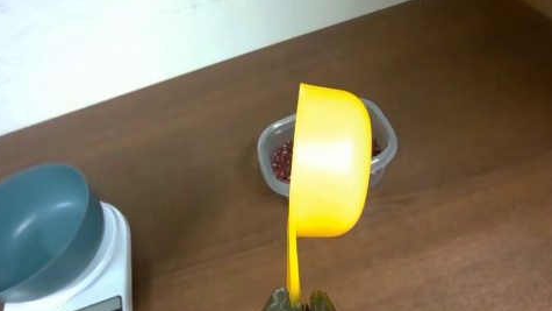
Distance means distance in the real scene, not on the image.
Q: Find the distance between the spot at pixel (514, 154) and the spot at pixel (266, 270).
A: About 35cm.
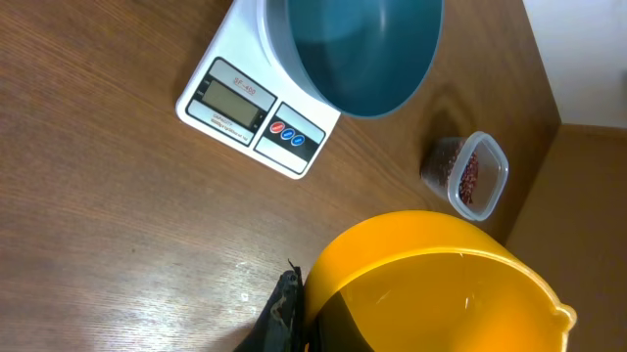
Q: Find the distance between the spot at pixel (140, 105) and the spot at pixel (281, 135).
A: About 13cm.
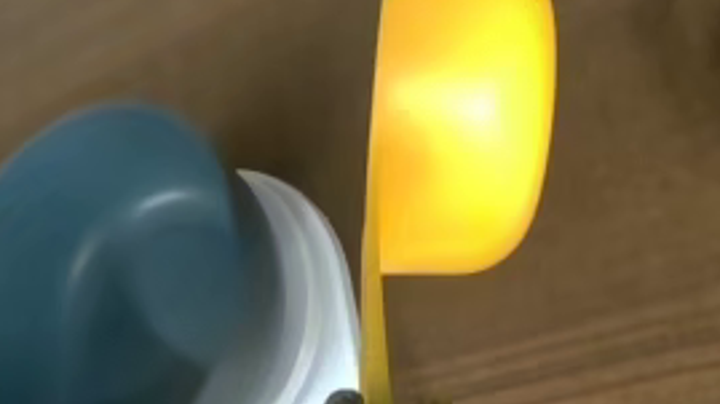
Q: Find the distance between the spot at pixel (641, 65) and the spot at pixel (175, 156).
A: About 21cm.
